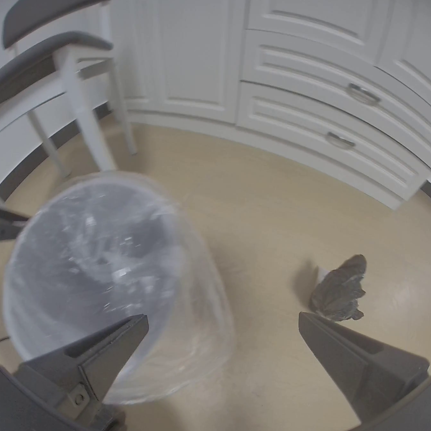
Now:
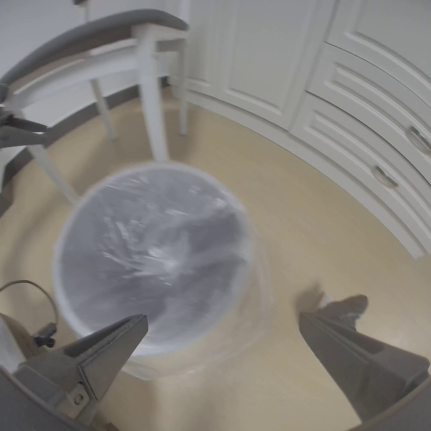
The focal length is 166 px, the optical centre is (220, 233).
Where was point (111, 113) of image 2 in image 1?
[59, 152]
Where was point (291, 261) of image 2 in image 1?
[274, 245]
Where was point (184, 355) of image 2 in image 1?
[196, 378]
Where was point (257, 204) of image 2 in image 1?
[223, 200]
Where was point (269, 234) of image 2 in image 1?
[244, 226]
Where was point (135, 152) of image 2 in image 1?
hidden
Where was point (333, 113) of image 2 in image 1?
[273, 93]
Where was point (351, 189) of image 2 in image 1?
[311, 161]
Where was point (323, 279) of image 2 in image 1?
[312, 253]
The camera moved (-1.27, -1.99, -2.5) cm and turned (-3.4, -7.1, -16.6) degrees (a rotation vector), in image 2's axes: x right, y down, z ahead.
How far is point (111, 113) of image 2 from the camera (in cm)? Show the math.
Match in image 1: (59, 152)
Lens distortion: too large to triangulate
Estimated depth: about 73.9 cm
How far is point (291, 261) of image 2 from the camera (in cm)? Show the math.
Match in image 1: (274, 245)
Lens distortion: small
Corrected for the turn = (274, 245) rotated by (3.4, 7.1, 16.6) degrees = (293, 254)
Shift in y = 254 - 261 = -7 px, too small to triangulate
Estimated depth: about 42.2 cm
